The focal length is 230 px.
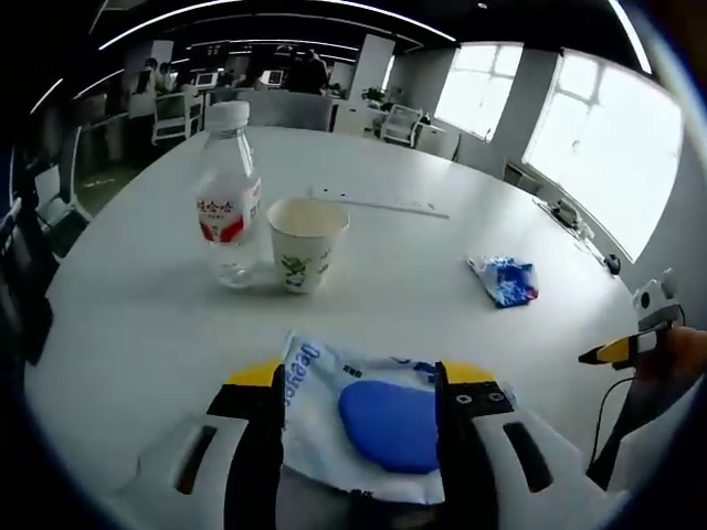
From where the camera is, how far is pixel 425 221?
0.425 meters

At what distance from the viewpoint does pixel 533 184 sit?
1809mm

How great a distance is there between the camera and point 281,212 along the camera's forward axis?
0.675 feet

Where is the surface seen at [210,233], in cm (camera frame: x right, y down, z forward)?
(-12.4, -2.4, 16.3)

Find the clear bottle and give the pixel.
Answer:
(229, 199)

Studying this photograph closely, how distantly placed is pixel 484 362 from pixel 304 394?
19.5 cm

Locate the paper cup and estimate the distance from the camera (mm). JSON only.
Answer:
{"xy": [306, 245], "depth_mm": 184}

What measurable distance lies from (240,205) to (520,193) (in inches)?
54.46

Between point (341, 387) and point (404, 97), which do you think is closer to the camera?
point (341, 387)

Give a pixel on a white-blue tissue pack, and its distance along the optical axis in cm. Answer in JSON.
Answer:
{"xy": [370, 420], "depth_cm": 13.2}

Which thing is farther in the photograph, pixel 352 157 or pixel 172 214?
pixel 352 157

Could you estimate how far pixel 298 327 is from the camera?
0.206 meters

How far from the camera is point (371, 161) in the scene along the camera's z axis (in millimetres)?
631

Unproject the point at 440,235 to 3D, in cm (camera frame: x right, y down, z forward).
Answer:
(14.2, -4.7, 39.8)

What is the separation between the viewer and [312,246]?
7.38 inches

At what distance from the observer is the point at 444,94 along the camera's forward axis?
3335 millimetres

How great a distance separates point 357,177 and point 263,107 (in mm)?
665

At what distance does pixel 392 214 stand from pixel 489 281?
203 millimetres

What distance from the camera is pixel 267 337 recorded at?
18.9 cm

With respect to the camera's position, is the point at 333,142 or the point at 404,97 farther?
the point at 404,97
